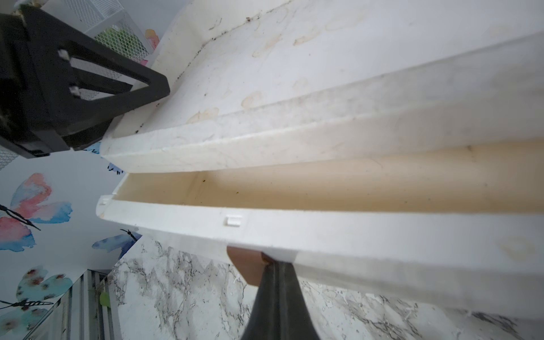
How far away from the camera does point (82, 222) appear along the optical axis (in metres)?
0.432

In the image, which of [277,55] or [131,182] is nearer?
[277,55]

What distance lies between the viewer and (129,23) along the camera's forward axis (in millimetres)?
263

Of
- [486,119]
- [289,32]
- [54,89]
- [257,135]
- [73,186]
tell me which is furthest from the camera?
[73,186]

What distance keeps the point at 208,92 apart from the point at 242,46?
57 mm

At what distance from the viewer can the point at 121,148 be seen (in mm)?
127

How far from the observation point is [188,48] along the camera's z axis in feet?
0.651

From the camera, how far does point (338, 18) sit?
112 millimetres

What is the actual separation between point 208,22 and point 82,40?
0.398ft

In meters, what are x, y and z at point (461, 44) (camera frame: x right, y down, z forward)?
(0.069, -0.042, 0.069)

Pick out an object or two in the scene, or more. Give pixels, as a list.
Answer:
- brown handle [246,265]

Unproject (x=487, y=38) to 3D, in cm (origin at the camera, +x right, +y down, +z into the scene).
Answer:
(7.5, -4.3, 6.7)

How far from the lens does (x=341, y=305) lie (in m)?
0.237

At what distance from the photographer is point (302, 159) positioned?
81mm

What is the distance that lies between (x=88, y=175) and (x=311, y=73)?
0.536 m

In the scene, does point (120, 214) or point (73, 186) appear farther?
point (73, 186)

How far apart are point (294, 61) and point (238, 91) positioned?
0.039 meters

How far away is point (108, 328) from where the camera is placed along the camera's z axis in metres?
0.358
